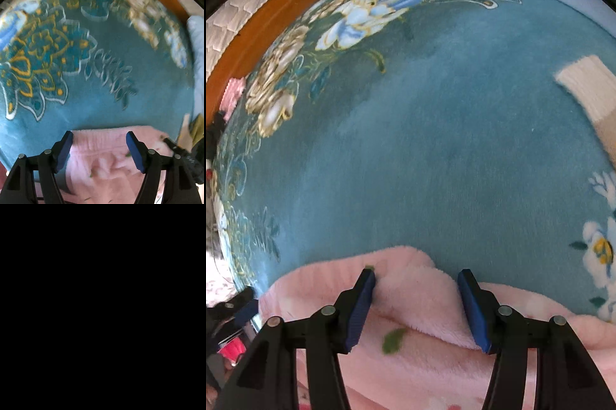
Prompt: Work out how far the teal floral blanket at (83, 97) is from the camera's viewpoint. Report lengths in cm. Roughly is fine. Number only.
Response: 13

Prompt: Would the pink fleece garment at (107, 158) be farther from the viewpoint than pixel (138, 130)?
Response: No

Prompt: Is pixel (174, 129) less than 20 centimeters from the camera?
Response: No

